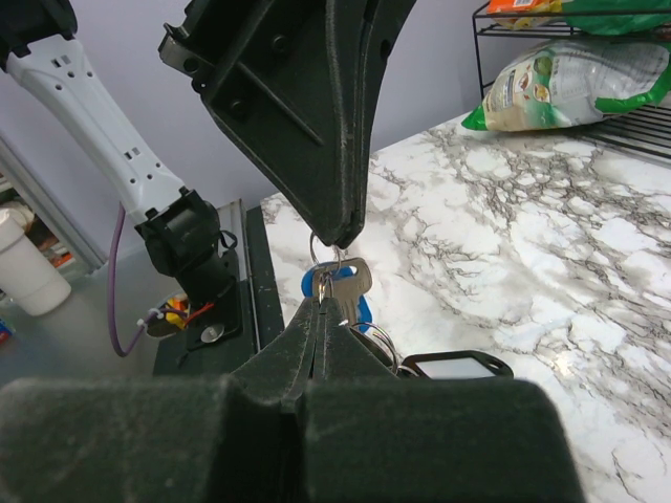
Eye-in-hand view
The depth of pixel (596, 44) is 0.52 m.
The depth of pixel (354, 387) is 0.03 m.
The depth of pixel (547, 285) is 0.39 m.
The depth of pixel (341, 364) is 0.09 m.
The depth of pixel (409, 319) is 0.42 m.
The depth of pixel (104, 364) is 0.52 m.
